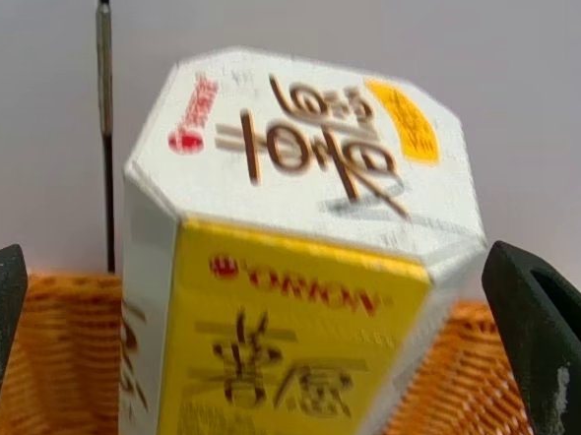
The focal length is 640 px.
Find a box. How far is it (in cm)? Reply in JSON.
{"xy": [272, 376], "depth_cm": 12.1}
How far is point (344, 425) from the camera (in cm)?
12.6
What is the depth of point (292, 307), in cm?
10.7
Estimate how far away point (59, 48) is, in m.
0.22
